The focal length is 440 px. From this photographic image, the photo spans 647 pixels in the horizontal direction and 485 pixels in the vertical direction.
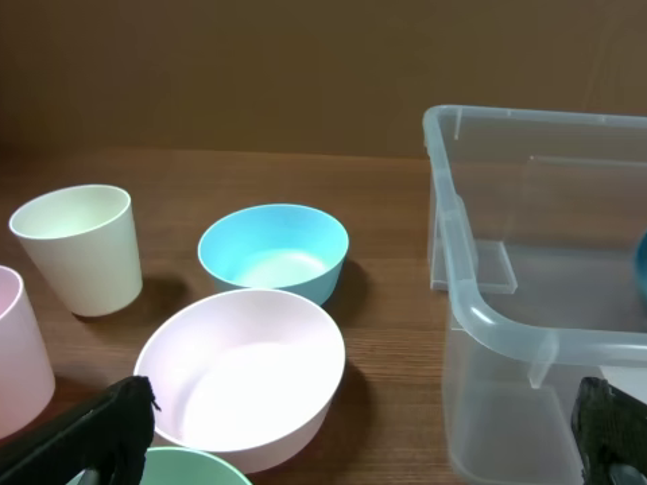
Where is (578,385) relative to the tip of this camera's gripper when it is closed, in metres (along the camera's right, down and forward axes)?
(0.081, 0.017, 0.050)

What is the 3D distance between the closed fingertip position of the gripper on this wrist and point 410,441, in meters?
0.19

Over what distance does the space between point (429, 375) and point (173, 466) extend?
0.554 ft

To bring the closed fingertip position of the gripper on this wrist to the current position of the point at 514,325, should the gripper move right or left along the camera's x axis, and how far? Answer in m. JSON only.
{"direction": "right", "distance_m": 0.056}

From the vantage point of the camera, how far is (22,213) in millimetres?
336

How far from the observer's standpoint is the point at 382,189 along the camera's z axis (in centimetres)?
53.1

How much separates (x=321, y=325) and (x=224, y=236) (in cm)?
14.8

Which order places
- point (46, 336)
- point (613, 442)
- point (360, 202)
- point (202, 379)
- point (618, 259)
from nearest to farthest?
point (613, 442) < point (202, 379) < point (46, 336) < point (618, 259) < point (360, 202)

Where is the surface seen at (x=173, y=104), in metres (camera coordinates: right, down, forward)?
(-0.201, -0.187, 0.613)

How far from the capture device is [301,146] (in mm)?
623

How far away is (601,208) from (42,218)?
470mm

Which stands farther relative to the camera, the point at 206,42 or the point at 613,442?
the point at 206,42

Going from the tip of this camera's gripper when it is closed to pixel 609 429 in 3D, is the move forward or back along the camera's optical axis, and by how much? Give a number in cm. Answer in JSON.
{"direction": "back", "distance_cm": 1.9}

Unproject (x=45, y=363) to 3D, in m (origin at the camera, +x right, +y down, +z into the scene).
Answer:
(-0.171, 0.075, 0.287)

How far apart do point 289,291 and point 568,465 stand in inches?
8.20

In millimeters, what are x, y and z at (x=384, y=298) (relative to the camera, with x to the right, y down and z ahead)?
(53, 47, 368)

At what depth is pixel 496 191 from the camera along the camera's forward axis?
0.38 m

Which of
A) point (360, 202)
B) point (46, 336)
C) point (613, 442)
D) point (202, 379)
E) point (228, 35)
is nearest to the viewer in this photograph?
point (613, 442)

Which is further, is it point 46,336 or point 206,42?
point 206,42

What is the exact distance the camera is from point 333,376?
0.857 feet

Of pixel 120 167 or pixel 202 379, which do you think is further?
pixel 120 167

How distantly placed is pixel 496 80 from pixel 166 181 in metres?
0.43

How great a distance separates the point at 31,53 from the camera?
23.55 inches

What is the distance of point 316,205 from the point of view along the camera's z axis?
0.50m

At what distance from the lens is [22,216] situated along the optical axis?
1.099 feet

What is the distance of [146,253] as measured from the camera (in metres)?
0.43
